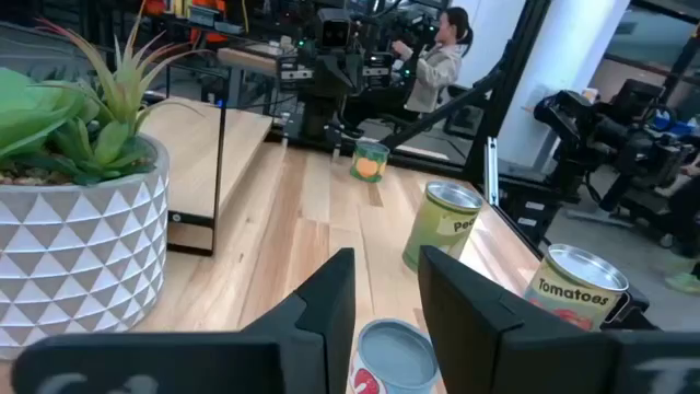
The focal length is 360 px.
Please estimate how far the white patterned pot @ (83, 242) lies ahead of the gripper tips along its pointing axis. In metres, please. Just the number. 0.087
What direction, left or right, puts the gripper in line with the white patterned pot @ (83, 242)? left
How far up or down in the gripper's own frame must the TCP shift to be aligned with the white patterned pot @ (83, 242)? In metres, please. down: 0.037
